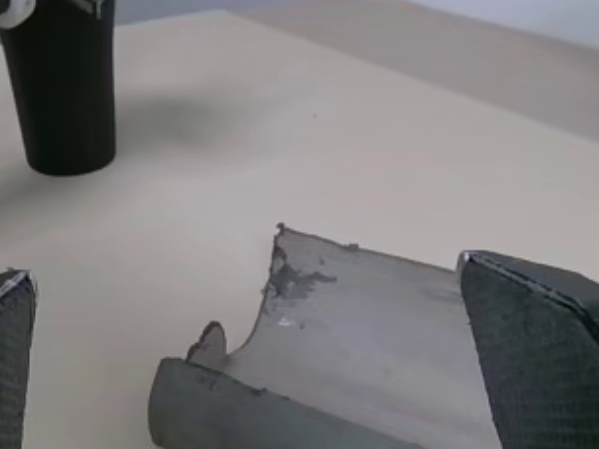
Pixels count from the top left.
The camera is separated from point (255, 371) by 320 mm.
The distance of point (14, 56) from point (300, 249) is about 219 mm.
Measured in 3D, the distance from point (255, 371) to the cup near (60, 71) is 230 mm.
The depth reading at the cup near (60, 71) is 444 mm.
